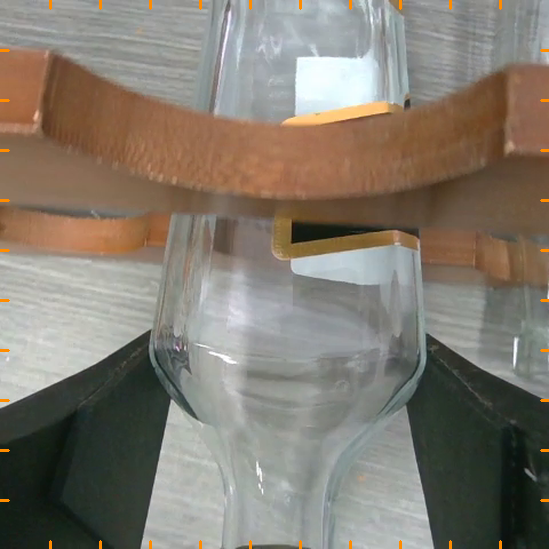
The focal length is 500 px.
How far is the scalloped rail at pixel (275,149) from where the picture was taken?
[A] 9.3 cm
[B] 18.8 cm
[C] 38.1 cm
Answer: A
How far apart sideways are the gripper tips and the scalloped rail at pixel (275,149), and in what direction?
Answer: Left: 0.1 cm.
